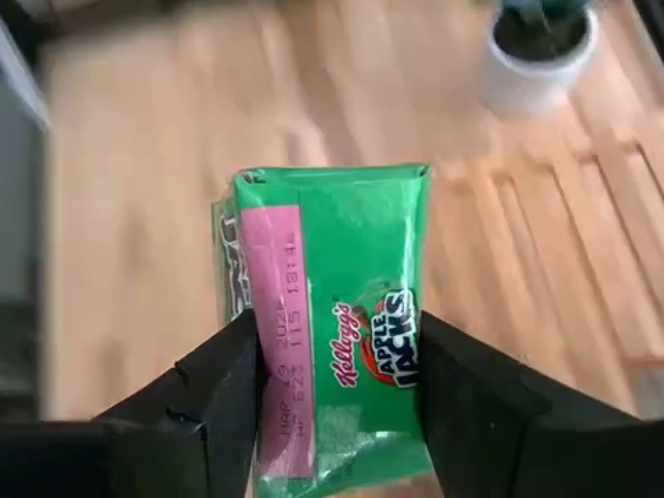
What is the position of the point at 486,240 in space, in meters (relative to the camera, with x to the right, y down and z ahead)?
(0.100, -0.006, 0.302)

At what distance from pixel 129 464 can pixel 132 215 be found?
0.558 meters

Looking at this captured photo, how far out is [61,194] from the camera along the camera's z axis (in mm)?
565

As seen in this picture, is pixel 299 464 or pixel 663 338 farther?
pixel 663 338

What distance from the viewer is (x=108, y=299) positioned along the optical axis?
513 mm

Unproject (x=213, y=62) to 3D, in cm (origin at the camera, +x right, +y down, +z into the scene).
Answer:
(-15.8, -24.6, 58.1)

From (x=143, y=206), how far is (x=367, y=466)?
0.521m

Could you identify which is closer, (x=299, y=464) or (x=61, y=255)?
(x=299, y=464)

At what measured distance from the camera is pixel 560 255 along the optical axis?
292mm

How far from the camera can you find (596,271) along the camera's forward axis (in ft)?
0.939

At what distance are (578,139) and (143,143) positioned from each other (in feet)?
1.605

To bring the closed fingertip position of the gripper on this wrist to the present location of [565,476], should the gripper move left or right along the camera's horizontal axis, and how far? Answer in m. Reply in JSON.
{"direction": "right", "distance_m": 0.025}

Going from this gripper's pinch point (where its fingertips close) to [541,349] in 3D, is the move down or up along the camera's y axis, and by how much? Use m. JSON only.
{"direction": "down", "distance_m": 0.042}

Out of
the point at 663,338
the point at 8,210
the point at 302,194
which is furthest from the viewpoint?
the point at 8,210

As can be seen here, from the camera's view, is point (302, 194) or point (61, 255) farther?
point (61, 255)

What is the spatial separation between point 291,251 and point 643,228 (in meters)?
0.284

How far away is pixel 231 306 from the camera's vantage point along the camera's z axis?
0.359 feet

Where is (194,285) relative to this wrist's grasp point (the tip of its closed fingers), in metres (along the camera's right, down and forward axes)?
(-0.160, 0.023, 0.393)

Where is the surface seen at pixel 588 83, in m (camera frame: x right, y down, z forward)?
(0.272, -0.177, 0.499)

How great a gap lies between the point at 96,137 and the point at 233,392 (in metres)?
0.621

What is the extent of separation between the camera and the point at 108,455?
1.33 inches

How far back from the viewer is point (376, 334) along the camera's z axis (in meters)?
0.090

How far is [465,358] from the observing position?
0.078m

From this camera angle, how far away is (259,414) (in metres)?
0.091

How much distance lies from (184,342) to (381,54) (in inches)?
16.07

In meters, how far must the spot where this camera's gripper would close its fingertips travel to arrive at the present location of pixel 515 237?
0.224

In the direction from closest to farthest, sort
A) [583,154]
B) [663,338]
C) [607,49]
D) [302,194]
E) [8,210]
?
[302,194] → [663,338] → [583,154] → [607,49] → [8,210]
